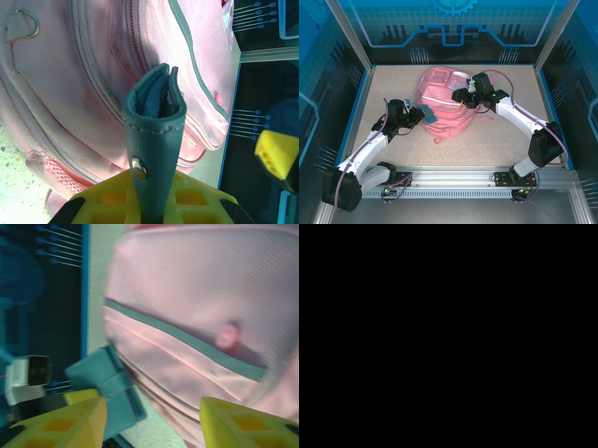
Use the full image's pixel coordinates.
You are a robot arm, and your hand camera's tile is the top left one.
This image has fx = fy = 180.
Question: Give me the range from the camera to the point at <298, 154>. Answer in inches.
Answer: roughly 8.7 inches

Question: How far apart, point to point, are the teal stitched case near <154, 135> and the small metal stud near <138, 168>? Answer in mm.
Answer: roughly 13 millimeters

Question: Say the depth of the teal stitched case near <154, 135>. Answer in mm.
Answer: roughly 46 millimeters

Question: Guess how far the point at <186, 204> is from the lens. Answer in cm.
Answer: roughly 7.1 centimeters

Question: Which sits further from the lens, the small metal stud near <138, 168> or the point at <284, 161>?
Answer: the point at <284, 161>

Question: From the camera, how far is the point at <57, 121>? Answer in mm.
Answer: roughly 130 millimeters

